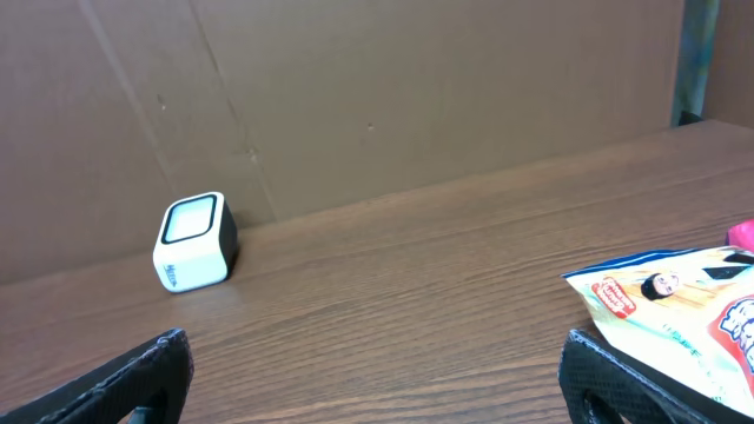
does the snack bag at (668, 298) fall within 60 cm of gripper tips yes
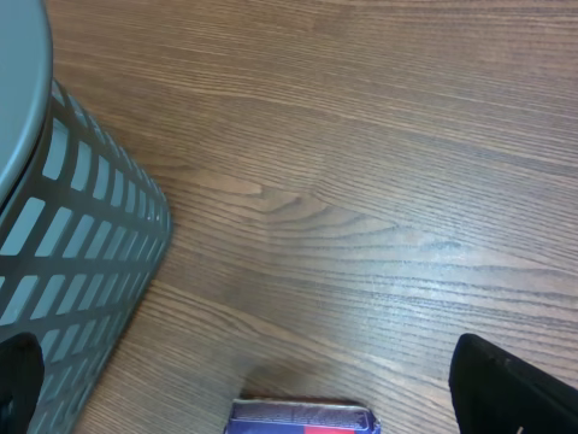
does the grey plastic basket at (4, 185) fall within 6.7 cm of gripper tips no
